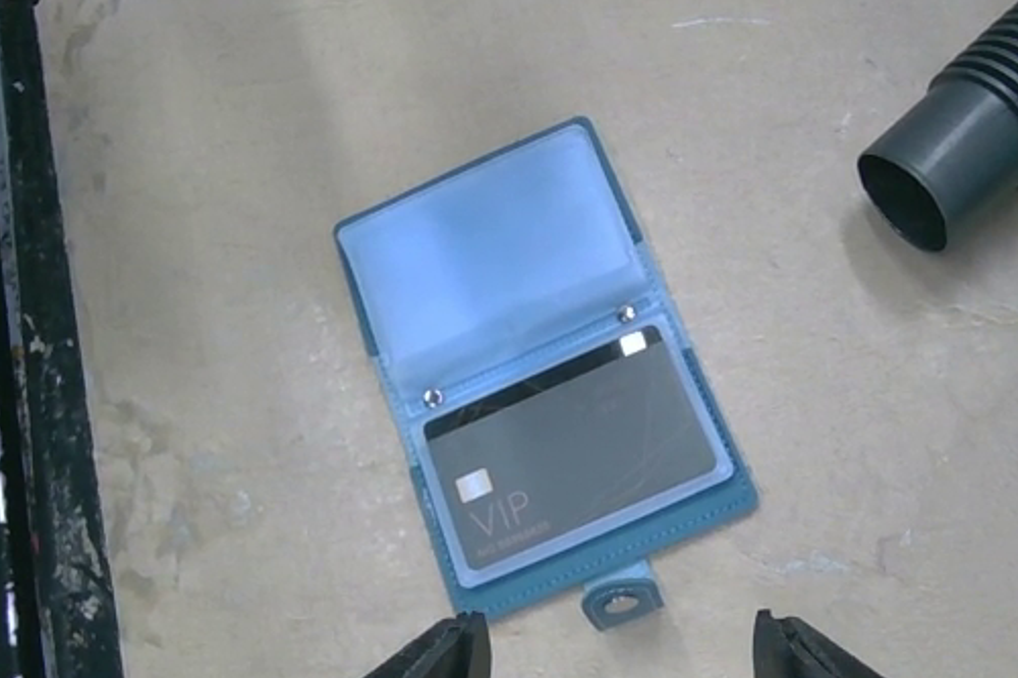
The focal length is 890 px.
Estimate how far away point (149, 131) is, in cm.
35.9
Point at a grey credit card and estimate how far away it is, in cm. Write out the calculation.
Location: (577, 442)
Opposite edges: (445, 498), (687, 396)
Size in pixels = sqrt((687 - 445)**2 + (498 - 396)**2) = 263 px
Real size ~ 8.6 cm
Distance = focal length * real size / size in pixels = 890 * 8.6 / 263 = 29.1 cm
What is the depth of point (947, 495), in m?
0.275
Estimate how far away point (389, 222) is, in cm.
30.9
